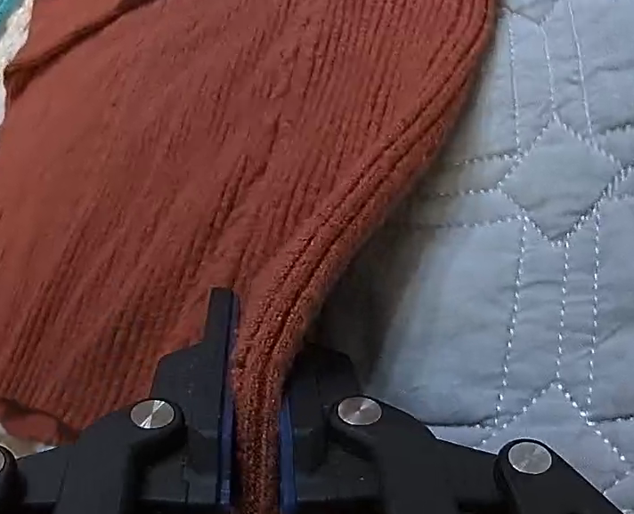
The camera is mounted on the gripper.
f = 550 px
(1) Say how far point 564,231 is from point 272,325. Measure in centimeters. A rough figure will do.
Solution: 6 centimeters
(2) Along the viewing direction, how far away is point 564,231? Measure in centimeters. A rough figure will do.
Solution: 10 centimeters
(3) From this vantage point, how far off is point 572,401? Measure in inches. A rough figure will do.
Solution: 4 inches
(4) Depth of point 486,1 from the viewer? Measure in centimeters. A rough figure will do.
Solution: 13 centimeters
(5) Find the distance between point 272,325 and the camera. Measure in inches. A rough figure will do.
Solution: 4 inches
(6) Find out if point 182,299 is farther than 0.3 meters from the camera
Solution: No
